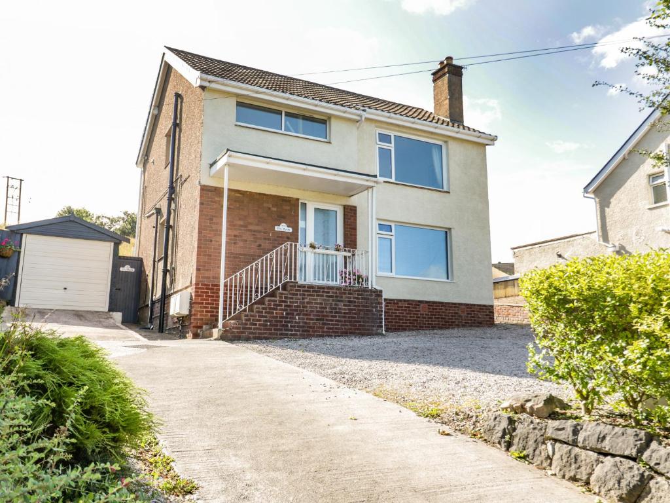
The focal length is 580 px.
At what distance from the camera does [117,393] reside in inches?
150

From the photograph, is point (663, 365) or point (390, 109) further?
point (390, 109)

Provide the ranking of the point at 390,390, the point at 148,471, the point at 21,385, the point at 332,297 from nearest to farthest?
the point at 21,385 < the point at 148,471 < the point at 390,390 < the point at 332,297

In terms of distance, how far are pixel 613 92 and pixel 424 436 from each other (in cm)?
944

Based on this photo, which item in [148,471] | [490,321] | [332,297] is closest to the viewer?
[148,471]

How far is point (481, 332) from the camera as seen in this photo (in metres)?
14.2

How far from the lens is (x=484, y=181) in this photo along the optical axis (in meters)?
17.1

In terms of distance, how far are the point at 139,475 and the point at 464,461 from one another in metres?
2.47

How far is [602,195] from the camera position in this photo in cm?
2197

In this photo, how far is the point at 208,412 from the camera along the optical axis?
5.56 metres

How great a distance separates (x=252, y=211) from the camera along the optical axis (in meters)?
13.3

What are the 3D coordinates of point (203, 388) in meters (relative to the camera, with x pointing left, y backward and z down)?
(1.46, -6.51, 1.52)

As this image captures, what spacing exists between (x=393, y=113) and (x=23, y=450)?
1463 centimetres

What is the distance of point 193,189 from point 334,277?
12.6 feet

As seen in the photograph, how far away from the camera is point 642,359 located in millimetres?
4312

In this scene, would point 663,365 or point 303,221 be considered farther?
point 303,221

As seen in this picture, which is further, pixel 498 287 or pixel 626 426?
pixel 498 287

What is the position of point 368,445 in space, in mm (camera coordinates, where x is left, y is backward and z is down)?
(-277, -4895, 1619)

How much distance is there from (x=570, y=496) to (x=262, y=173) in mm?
9762

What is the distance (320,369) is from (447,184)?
392 inches

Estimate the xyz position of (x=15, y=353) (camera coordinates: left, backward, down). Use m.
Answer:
(1.90, -3.48, 0.61)

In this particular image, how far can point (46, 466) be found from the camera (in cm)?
353

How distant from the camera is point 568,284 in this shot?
17.0ft
